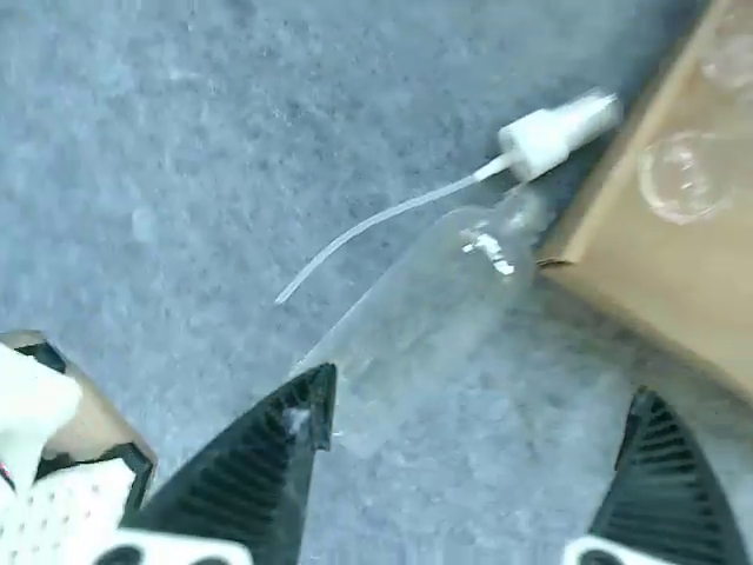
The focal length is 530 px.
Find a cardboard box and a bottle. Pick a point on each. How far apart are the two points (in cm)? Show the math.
Cardboard box: at (657, 252), depth ≈ 20.9 cm
Bottle: at (401, 344), depth ≈ 21.3 cm
Difference in the image plane ≈ 10.6 cm
Depth difference = 21.3 − 20.9 = 0.4 cm
Straight-line distance = √(difference in the image plane² + depth difference²) = √(10.6² + 0.4²) = 10.6 cm
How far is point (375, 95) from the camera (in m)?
0.216
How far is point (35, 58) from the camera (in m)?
0.222
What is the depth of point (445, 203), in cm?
21.3
